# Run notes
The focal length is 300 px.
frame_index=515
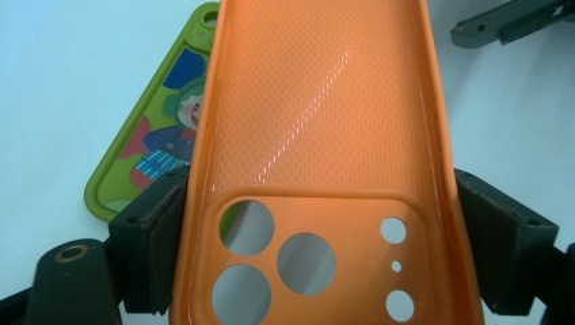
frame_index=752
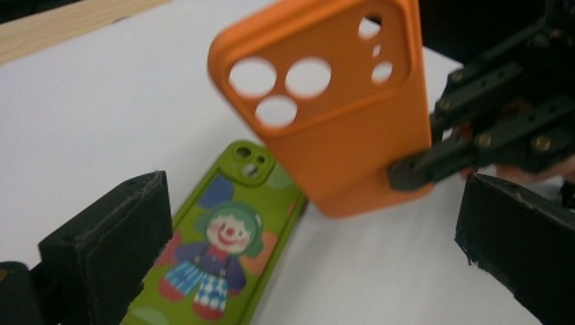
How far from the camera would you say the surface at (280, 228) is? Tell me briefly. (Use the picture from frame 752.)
Close to 21 cm.
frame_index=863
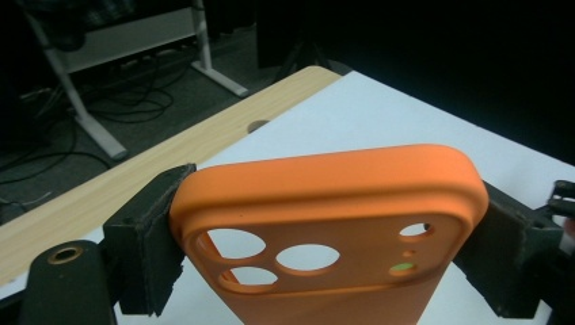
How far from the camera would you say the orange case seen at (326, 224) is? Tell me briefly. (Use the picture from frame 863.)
Somewhere near 6 cm.
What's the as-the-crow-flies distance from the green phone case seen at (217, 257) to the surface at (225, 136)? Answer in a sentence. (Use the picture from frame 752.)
That's roughly 11 cm.
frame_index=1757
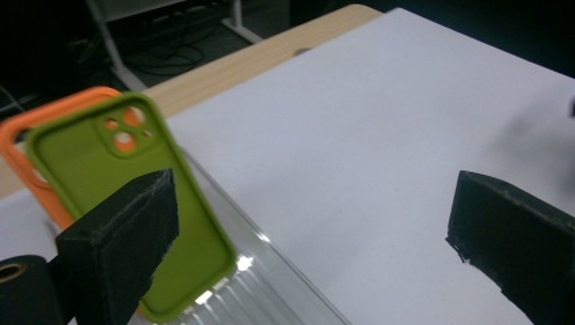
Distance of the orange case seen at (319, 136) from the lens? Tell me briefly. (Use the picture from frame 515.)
Approximately 9 cm.
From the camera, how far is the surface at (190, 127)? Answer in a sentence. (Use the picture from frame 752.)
It's roughly 26 cm from the lens.
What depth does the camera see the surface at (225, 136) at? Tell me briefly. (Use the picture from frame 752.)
Approximately 26 cm.
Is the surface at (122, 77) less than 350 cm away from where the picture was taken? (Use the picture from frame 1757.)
yes
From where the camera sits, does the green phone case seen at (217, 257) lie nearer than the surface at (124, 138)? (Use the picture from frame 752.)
yes
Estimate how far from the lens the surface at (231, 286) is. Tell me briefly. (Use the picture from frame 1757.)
24 cm or so.
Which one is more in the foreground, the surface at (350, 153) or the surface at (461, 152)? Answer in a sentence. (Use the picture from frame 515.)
The surface at (350, 153) is closest.
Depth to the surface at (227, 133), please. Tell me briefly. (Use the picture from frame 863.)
Depth: 48 cm.
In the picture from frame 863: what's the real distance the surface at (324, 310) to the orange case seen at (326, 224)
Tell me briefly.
approx 6 cm
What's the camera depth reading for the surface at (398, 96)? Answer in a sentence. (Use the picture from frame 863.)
It's roughly 54 cm from the lens.
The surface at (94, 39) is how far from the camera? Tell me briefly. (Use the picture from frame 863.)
Roughly 134 cm from the viewpoint.
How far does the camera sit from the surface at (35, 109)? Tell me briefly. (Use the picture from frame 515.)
Somewhere near 18 cm.
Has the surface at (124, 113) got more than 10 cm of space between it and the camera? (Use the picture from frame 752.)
yes
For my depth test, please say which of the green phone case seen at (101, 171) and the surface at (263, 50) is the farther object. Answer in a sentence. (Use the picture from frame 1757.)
The surface at (263, 50) is further away.
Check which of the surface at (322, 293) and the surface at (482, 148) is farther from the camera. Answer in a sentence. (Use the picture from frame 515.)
The surface at (482, 148) is further.
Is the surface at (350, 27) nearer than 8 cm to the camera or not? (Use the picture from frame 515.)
no
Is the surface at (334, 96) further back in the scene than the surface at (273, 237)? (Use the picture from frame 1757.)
yes
